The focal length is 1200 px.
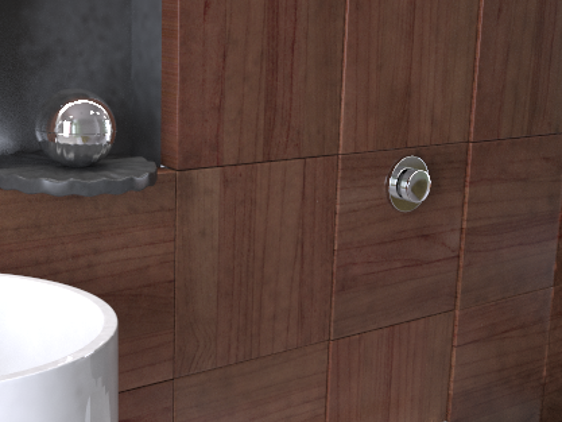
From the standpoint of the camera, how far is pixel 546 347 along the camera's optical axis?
2427 millimetres

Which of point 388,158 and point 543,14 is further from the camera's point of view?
point 543,14

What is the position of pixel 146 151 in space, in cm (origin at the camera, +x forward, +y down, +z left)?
(181, -9, 20)

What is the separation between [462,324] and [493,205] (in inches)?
9.1

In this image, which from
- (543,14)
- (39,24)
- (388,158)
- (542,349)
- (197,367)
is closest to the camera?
(39,24)

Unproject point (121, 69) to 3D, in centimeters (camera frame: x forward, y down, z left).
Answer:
(180, -20, 23)

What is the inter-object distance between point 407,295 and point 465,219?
185 millimetres

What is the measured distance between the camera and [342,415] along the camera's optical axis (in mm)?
2072

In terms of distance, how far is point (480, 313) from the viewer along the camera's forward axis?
2259mm

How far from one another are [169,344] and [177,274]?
0.35ft

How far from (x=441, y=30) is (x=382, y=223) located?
0.34 meters

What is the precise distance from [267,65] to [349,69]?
166 millimetres

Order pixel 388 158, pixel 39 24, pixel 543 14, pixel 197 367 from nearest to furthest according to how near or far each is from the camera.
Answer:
pixel 39 24 → pixel 197 367 → pixel 388 158 → pixel 543 14

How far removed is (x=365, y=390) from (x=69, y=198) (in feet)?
2.31

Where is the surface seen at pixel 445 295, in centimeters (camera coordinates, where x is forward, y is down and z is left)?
(219, 16, -30)

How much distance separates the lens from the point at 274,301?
1.92 metres

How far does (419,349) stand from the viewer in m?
2.17

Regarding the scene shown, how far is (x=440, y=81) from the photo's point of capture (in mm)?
2070

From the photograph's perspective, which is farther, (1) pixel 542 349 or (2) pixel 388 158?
(1) pixel 542 349

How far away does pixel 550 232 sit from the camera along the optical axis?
2.36 metres

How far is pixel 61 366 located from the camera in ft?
3.94

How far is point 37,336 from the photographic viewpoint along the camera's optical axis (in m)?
1.49

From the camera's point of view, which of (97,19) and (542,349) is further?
(542,349)
